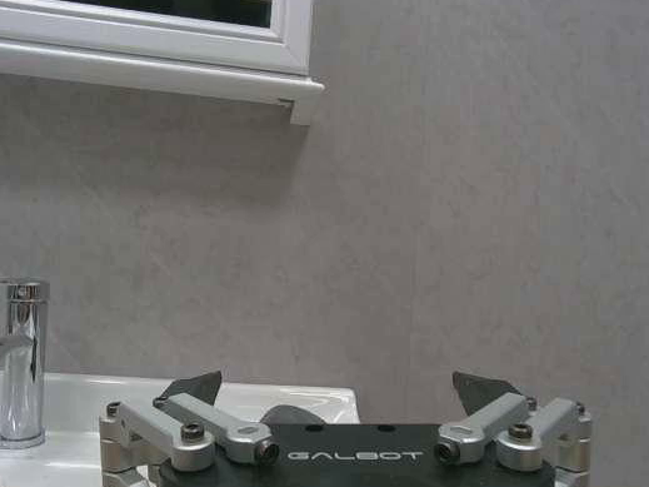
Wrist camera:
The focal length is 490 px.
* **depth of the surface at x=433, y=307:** 70 cm.
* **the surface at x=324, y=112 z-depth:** 70 cm.
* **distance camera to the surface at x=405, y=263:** 70 cm.
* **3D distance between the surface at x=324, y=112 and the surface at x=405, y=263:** 24 cm.
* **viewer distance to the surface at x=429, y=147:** 72 cm.
